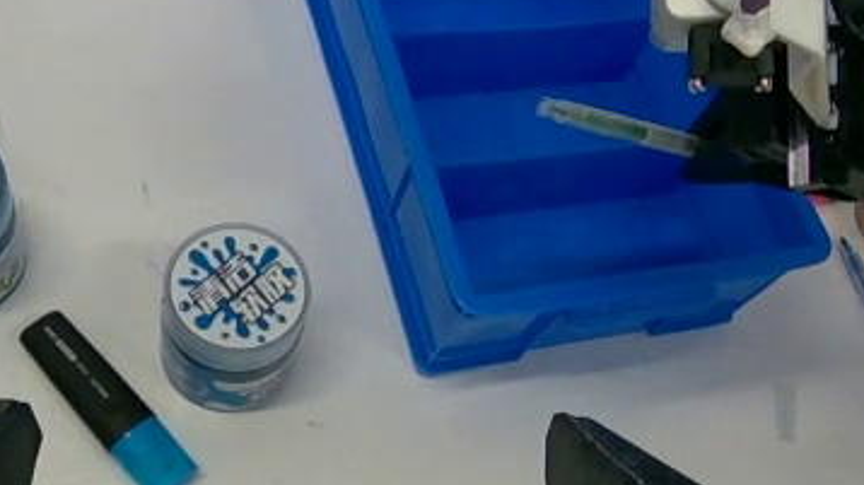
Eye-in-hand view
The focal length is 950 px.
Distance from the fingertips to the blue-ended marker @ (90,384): 30.4 cm.
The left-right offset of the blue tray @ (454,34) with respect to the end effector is 7.3 cm right.
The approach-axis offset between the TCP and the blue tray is 35.9 cm.
